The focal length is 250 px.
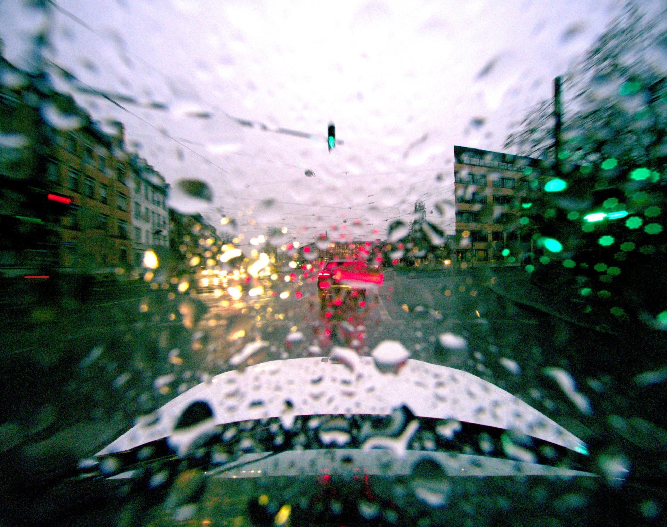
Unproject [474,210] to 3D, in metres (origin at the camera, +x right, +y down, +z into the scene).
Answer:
(25.06, -9.25, 45.80)

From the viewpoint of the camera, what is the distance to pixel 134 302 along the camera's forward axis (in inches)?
381

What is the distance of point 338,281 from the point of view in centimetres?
892

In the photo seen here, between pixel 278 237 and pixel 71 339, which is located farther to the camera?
pixel 278 237

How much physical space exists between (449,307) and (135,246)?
138 feet

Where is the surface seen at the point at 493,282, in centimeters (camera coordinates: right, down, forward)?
(895, 120, 1440)

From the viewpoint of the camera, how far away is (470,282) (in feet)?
52.3

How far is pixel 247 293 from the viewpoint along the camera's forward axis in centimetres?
1235

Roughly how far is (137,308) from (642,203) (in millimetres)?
15493

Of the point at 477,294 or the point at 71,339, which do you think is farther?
the point at 477,294

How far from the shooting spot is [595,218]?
6.31 metres

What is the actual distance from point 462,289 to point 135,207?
42887 millimetres

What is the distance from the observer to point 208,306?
8774mm

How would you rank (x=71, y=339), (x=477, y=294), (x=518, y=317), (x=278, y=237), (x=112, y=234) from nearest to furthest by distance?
(x=71, y=339), (x=518, y=317), (x=477, y=294), (x=112, y=234), (x=278, y=237)

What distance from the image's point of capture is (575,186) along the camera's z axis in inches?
378

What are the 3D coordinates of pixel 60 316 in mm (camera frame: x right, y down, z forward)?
(-6918, 1348, 6206)

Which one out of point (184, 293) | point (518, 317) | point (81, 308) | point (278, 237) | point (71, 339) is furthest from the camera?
point (278, 237)

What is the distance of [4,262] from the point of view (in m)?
18.0

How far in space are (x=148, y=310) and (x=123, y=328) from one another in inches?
97.2

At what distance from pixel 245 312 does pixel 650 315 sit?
34.3 feet

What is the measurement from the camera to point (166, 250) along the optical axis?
1873 inches

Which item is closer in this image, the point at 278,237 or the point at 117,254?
the point at 117,254

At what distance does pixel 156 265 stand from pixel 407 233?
142 ft
